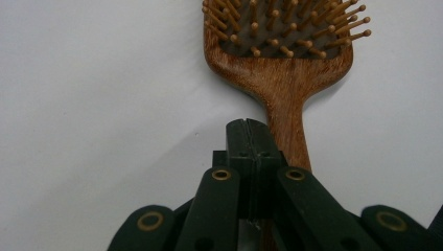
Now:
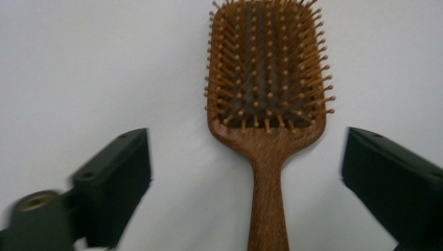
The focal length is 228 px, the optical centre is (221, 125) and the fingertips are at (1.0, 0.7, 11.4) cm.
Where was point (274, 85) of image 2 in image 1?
[291, 5]
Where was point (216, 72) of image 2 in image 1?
out of view
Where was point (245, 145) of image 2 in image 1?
[255, 79]
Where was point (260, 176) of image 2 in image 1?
[278, 116]
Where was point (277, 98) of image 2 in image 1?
[297, 18]
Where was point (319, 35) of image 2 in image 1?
out of view
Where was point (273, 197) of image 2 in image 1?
[296, 140]
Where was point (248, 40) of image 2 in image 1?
out of view
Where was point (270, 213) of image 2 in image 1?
[293, 161]
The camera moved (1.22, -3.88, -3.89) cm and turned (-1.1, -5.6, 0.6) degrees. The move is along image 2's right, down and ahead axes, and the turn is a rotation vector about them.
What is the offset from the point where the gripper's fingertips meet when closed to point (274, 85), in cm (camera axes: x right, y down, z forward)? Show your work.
Same point in image 1: (291, 5)
Lens distortion: small
Corrected for the turn = (291, 5) rotated by (1.1, 5.6, -0.6) degrees = (316, -6)
Parallax in y = -6 - 85 = -91 px
Pixels from centre = -6 - 125 = -131 px
Depth = (focal length * move down - pixels from centre * move ahead) / parallax = (228 * (-3.88) - (-131) * (-3.89)) / (-91) = (-884.64 - 509.59) / (-91) = -1394.23 / (-91) = 15.3 cm
Right of the camera = (x - centre x) * depth / focal length = (274 - 221) * 15.3 / 228 = 3.6 cm
Down from the camera = (y - centre y) * depth / focal length = (85 - 125) * 15.3 / 228 = -2.7 cm
Offset = (right, down, depth) - fingertips = (3.6, -2.7, 15.3) - (1.0, 0.7, 11.4) = (2.6, -3.4, 3.9) cm
Would closing now pinch that exact spot? no
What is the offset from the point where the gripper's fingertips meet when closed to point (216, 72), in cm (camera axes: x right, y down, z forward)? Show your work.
Same point in image 1: out of view, so can't triangulate
Depth: about 15.9 cm
Right of the camera = (x - centre x) * depth / focal length = (216 - 221) * 15.9 / 228 = -0.3 cm
Down from the camera = (y - centre y) * depth / focal length = (72 - 125) * 15.9 / 228 = -3.7 cm
Offset = (right, down, depth) - fingertips = (-0.3, -3.7, 15.9) - (1.0, 0.7, 11.4) = (-1.3, -4.4, 4.5) cm
Would closing now pinch that exact spot? no
